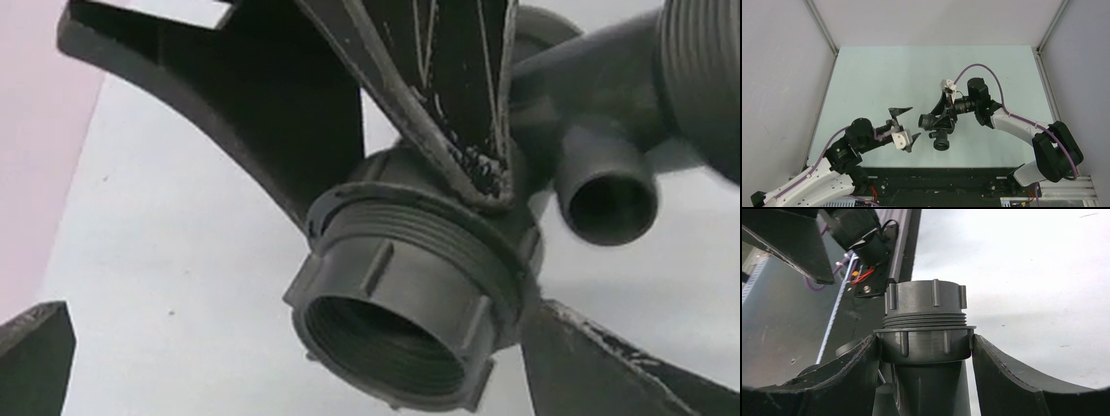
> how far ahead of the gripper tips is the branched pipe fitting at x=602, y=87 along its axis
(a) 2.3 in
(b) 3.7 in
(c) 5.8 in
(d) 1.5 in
(a) 2.3 in
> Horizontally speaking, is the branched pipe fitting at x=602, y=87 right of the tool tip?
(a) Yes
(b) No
(a) Yes
